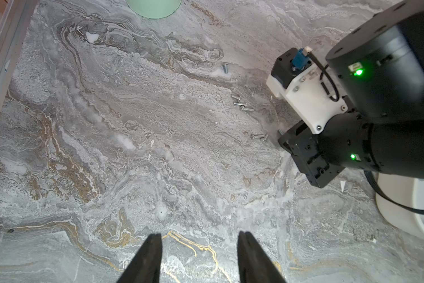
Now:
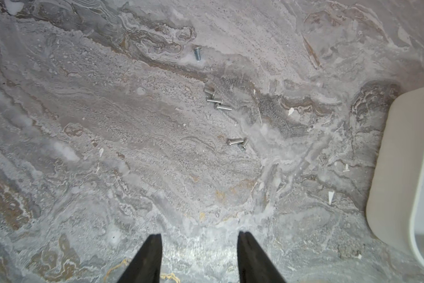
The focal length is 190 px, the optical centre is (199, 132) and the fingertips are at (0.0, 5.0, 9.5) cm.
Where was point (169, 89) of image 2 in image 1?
[204, 95]
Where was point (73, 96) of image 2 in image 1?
[131, 100]
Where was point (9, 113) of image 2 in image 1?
[85, 112]
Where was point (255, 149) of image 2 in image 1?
[274, 143]
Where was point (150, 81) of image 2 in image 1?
[189, 89]
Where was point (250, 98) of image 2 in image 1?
[268, 102]
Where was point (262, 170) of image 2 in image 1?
[281, 160]
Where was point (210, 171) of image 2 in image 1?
[237, 160]
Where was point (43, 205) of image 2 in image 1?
[107, 183]
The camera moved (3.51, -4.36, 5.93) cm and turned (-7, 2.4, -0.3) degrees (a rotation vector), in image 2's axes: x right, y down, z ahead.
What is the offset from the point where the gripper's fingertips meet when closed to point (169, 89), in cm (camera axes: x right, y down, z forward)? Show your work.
Same point in image 1: (204, 95)
Lens distortion: small
With the camera's turn undone = (204, 95) rotated by (7, -2.4, 0.3) degrees = (196, 70)
Shift in x = 196 − 169 = 27 px
Pixels from centre = 196 − 199 = -3 px
Depth = (focal length × move right − pixels from centre × move ahead) / shift = (190 × 3.51 − (-3) × 5.93) / 27 = (666.9 − (-17.79)) / 27 = 684.69 / 27 = 25.4 cm
Right of the camera ≈ -4.0 cm
Down from the camera ≈ -5.3 cm
Offset = (right, down, depth) − fingertips = (-4.0, -5.3, 25.4) − (0.0, 5.0, 9.5) = (-4.0, -10.3, 15.9) cm
Between the fingers? no
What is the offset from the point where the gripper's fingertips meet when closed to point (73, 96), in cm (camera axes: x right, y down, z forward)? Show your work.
Same point in image 1: (131, 100)
Lens distortion: small
With the camera's turn undone = (131, 100) rotated by (7, -2.4, 0.3) degrees = (120, 74)
Shift in x = 120 − 73 = 47 px
Pixels from centre = 120 − 199 = -79 px
Depth = (focal length × move right − pixels from centre × move ahead) / shift = (190 × 3.51 − (-79) × 5.93) / 47 = (666.9 − (-468.47)) / 47 = 1135.37 / 47 = 24.2 cm
Right of the camera ≈ -16.1 cm
Down from the camera ≈ -4.3 cm
Offset = (right, down, depth) − fingertips = (-16.1, -4.3, 24.2) − (0.0, 5.0, 9.5) = (-16.1, -9.3, 14.7) cm
Between the fingers? no
